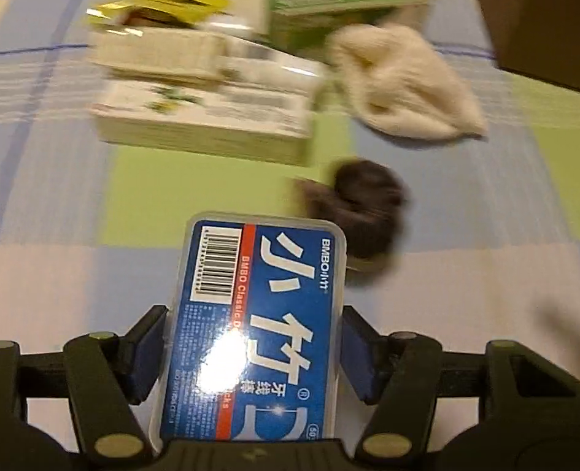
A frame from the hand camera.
Give me the depth of the surface at (90, 216). In meters, please. Number only. Answer: 0.25
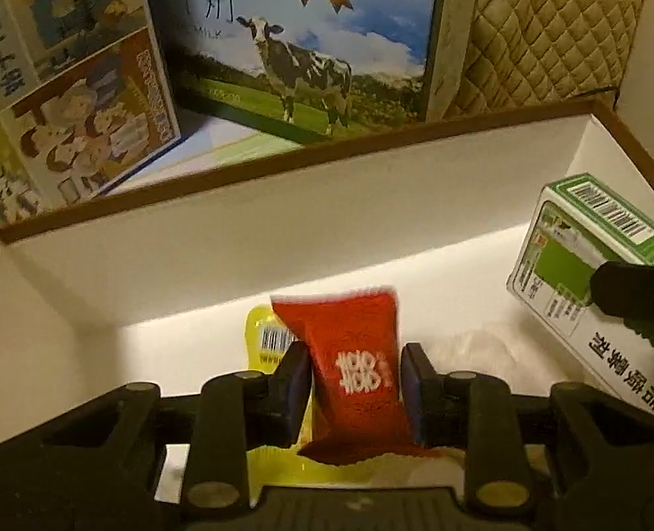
Give me the depth of the surface at (556, 93). In meters, please. Number only. Answer: 0.58
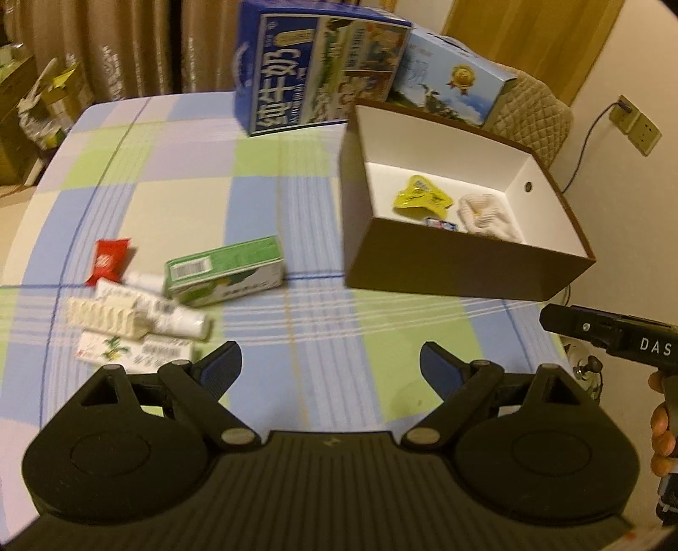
Give me the depth of the surface at (398, 311). In meters, please. Number only. Answer: 0.37
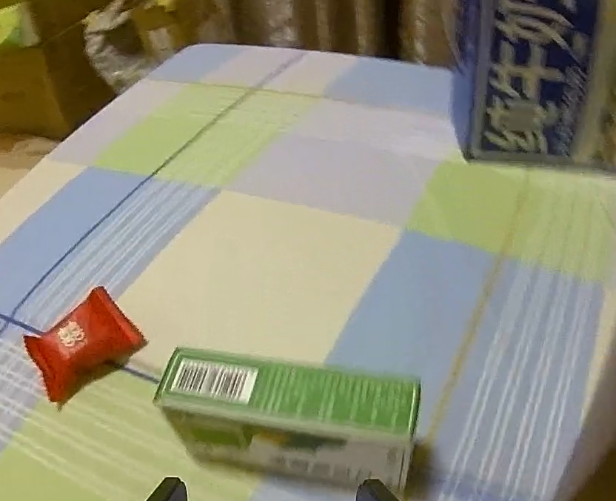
Give me the depth of the surface at (578, 181). In meters, please. Number only. Answer: 0.43
